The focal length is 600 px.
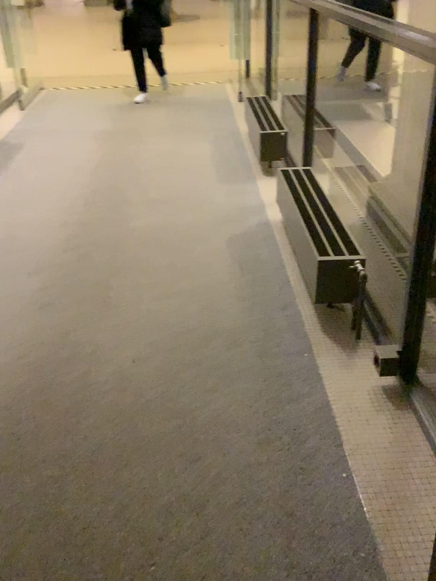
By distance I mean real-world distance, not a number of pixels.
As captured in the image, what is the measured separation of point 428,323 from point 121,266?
1.53 m

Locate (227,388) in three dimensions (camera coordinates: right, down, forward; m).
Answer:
(0.03, 0.35, 2.21)

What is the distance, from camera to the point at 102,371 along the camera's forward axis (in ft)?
7.61

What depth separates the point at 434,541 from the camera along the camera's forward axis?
1.14 m

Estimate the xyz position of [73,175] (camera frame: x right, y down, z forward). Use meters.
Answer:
(-1.04, -0.83, 4.32)

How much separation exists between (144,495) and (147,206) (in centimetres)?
229

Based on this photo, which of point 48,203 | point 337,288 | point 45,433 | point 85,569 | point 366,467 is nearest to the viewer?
point 85,569

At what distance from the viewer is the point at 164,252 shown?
321 cm

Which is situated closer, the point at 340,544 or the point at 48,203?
the point at 340,544

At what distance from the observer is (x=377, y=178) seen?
3.49 meters

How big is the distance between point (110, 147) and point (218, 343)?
2.93 m

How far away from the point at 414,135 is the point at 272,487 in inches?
70.6

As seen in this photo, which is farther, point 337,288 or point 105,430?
point 337,288

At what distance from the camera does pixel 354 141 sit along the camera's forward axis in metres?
4.57

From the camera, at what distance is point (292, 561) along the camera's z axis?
1.59 metres

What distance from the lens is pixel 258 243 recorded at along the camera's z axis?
10.7 ft

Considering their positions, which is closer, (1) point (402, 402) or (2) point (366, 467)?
(2) point (366, 467)

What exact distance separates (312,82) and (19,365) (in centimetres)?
238

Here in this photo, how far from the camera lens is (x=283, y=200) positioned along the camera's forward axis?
9.81ft

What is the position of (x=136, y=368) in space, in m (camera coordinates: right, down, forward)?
(-0.31, 0.30, 2.33)

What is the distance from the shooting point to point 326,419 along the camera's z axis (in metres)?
2.05

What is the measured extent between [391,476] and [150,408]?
0.82 m

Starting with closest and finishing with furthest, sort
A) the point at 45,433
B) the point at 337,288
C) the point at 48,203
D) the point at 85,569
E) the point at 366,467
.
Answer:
the point at 85,569 → the point at 366,467 → the point at 45,433 → the point at 337,288 → the point at 48,203
